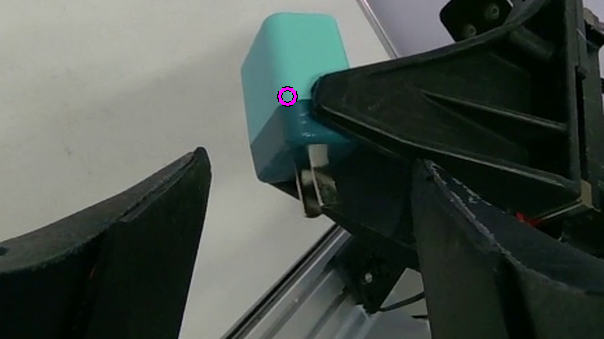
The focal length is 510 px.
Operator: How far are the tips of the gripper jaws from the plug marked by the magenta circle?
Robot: About 0.8 inches from the plug marked by the magenta circle.
